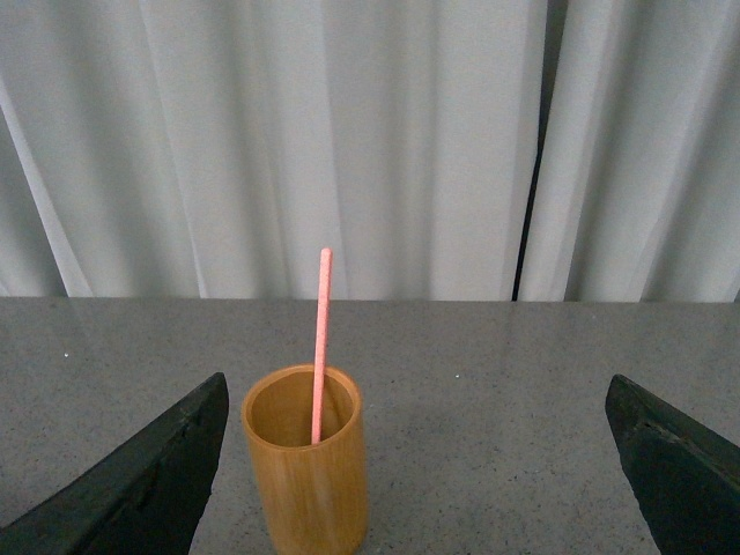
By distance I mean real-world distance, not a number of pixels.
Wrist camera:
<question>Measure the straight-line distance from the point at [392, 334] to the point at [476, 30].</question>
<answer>35.9 cm</answer>
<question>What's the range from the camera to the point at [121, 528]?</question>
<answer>6.4 cm</answer>
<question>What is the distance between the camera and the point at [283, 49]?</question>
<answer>50.4 cm</answer>
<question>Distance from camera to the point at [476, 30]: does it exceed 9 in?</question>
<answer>yes</answer>
